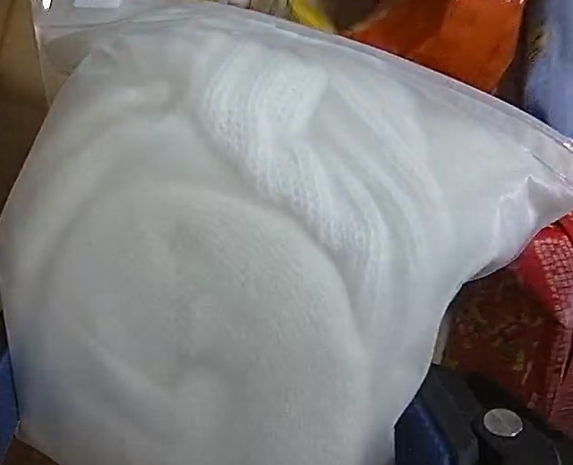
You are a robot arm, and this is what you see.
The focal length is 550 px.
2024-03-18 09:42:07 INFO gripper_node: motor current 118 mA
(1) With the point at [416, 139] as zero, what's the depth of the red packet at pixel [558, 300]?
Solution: 0.034 m
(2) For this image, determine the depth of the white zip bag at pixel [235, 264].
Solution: 0.089 m
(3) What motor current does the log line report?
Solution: The log line reports a motor current of 118 mA.
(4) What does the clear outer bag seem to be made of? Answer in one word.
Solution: Plastic
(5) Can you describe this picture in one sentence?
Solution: A clear bag holding white knitted fabric fills most of the view, with colourful packets and a dark object around its edges.
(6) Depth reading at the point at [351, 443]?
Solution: 0.090 m
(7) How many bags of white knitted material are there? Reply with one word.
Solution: One
